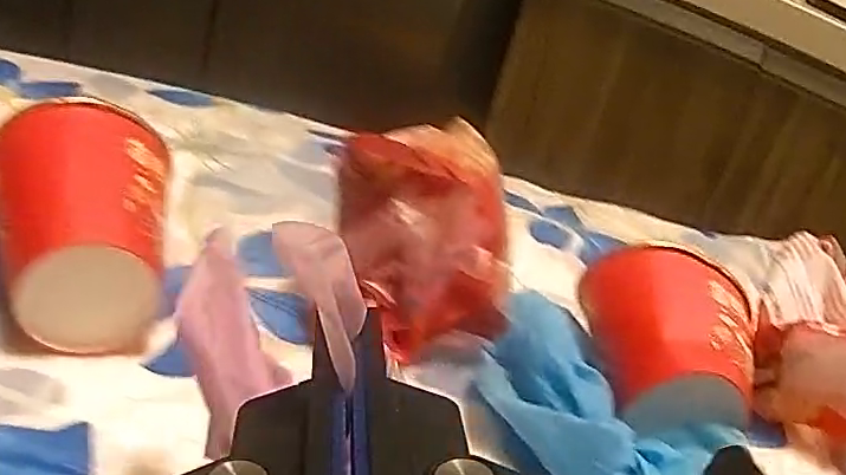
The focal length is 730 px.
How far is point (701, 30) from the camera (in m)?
0.801
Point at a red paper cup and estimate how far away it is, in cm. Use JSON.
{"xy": [72, 171], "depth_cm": 23.9}
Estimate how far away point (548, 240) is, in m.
0.396
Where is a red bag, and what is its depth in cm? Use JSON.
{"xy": [421, 193], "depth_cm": 26.7}
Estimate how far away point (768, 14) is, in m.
0.738
